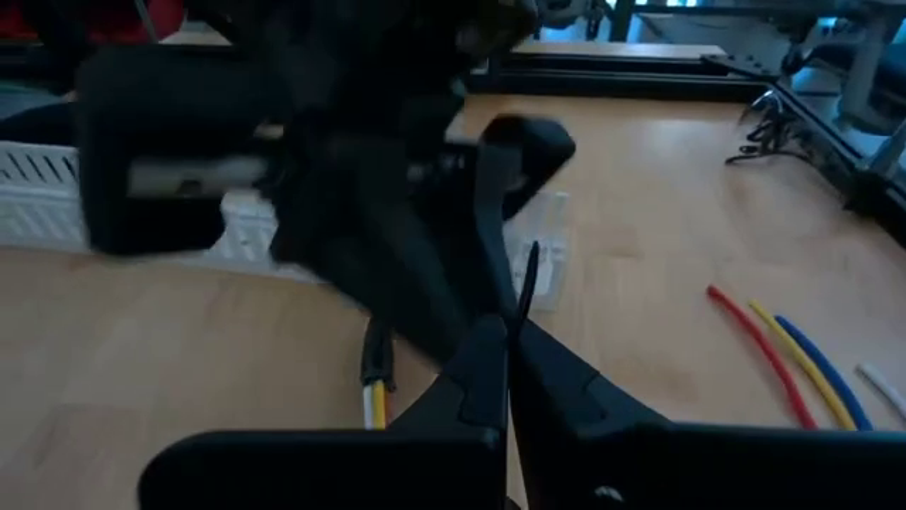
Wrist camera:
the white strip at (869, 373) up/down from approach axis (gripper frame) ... 7.9 cm down.
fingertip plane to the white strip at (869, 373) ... 9.8 cm.
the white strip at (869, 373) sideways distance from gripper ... 19.5 cm to the right.
